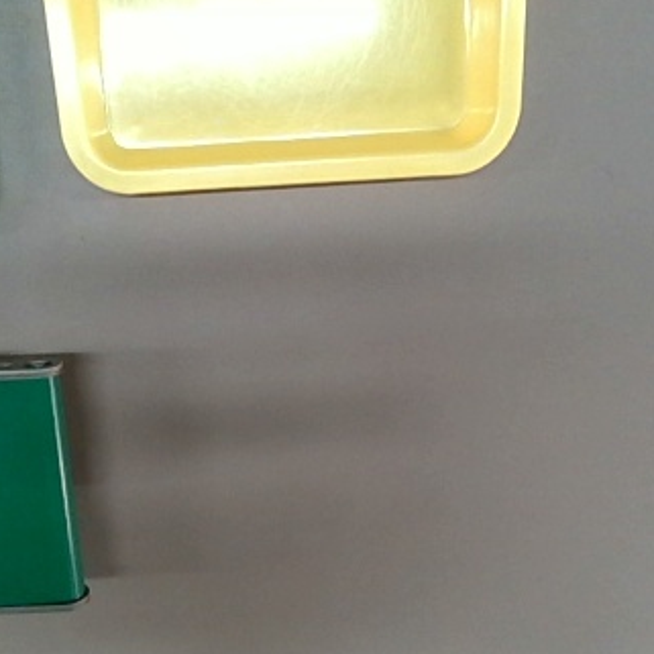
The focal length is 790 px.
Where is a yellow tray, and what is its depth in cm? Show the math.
Pixel: (229, 53)
Endpoints: (51, 57), (522, 57)
Apparent size = 522 - 51 = 471 px
Actual size ≈ 26.5 cm
Distance = focal length × actual size / apparent size = 790 × 26.5 / 471 = 44.4 cm
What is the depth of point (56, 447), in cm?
47.1
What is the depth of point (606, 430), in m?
0.551
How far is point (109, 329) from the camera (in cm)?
51.4
